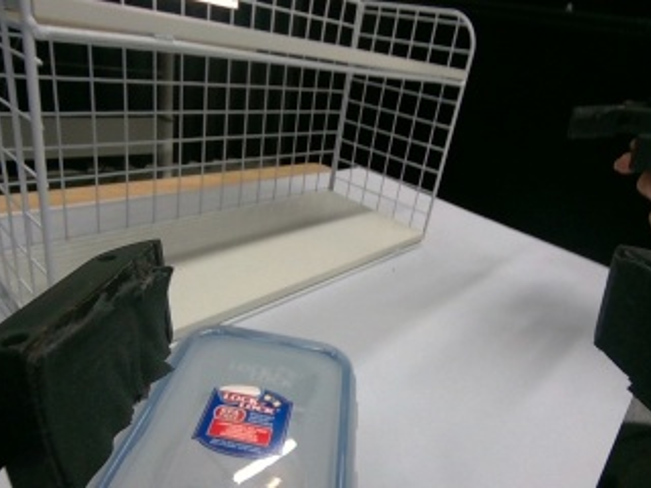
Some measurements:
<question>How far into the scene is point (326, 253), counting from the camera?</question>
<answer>44.0 centimeters, roughly.</answer>
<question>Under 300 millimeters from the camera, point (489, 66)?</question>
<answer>no</answer>
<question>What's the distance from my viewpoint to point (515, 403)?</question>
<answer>The camera is 30.0 centimeters from point (515, 403).</answer>
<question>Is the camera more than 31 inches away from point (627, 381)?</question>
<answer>no</answer>
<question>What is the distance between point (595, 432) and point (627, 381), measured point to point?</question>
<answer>Just about 8.1 centimeters.</answer>
